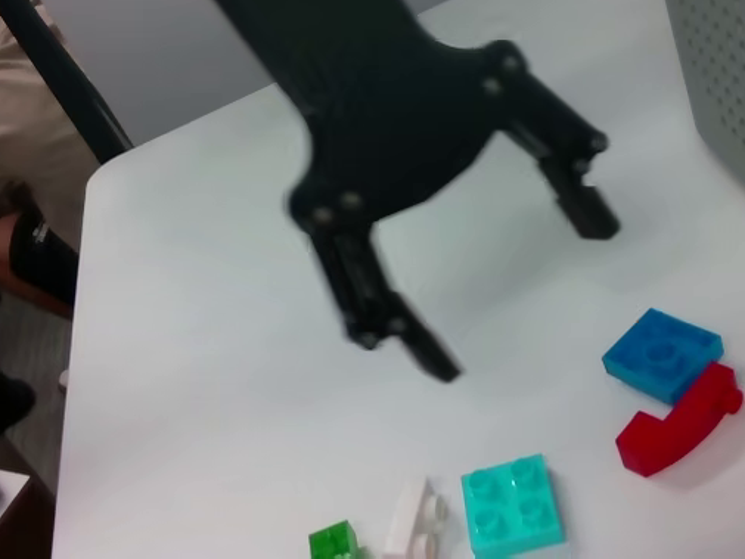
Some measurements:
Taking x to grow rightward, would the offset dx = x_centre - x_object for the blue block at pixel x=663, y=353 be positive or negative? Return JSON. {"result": "negative"}
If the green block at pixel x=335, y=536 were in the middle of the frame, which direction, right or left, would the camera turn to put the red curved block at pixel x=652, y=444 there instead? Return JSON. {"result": "right"}
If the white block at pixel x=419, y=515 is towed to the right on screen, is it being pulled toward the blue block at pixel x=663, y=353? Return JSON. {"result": "yes"}
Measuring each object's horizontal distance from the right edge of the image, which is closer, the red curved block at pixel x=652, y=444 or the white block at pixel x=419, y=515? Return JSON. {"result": "the red curved block"}
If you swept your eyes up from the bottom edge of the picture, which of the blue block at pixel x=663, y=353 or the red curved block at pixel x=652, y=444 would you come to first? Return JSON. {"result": "the red curved block"}
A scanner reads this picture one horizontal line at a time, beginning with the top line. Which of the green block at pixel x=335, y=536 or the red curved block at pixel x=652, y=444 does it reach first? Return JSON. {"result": "the red curved block"}
